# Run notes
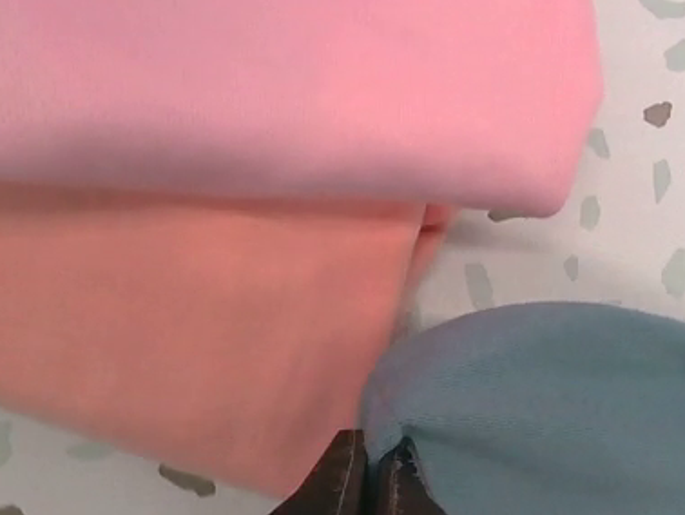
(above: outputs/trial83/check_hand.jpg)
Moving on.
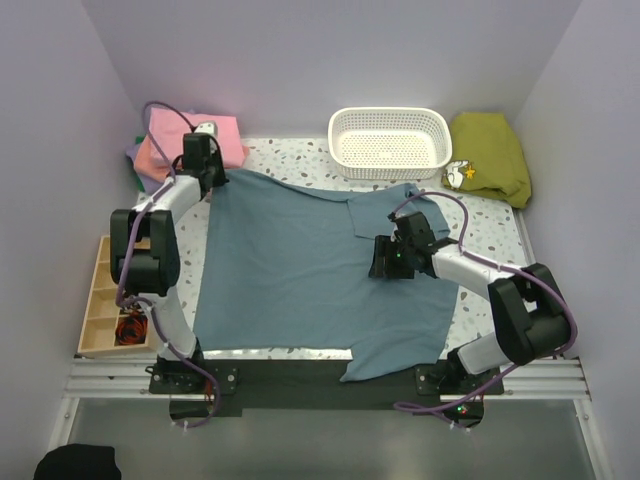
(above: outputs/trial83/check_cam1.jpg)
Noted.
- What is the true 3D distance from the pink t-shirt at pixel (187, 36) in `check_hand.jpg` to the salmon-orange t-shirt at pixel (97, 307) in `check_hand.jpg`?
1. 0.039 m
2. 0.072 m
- 2
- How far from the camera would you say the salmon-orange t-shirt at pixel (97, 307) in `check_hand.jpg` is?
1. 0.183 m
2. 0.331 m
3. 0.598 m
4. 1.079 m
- 1
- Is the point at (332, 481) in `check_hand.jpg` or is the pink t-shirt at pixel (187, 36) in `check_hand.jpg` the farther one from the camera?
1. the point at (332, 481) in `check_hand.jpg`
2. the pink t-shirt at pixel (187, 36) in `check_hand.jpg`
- 2
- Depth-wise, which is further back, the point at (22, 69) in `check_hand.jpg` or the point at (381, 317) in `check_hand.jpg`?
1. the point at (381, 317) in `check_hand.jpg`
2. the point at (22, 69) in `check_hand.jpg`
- 1
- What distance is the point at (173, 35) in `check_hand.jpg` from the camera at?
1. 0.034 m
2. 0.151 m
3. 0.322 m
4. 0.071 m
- 2
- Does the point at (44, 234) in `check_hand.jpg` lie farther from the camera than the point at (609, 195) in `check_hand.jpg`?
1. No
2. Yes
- 1
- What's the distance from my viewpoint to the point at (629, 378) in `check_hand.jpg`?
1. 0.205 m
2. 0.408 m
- 1
